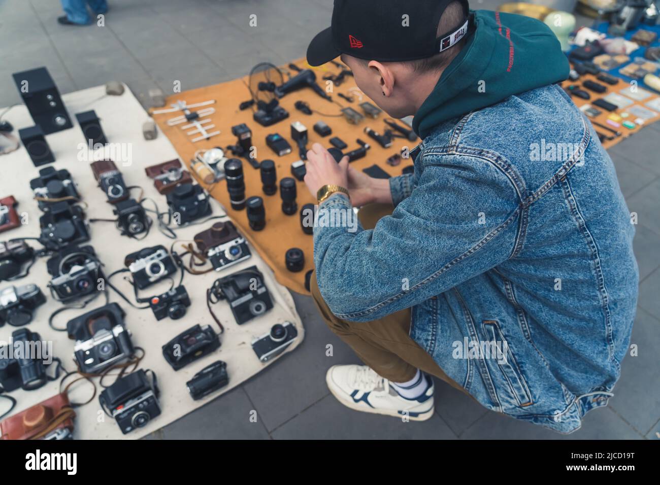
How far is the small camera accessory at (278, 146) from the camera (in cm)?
313.7
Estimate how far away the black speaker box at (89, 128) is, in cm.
298.4
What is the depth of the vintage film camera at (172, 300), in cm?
214.8
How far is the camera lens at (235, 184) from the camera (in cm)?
256.4
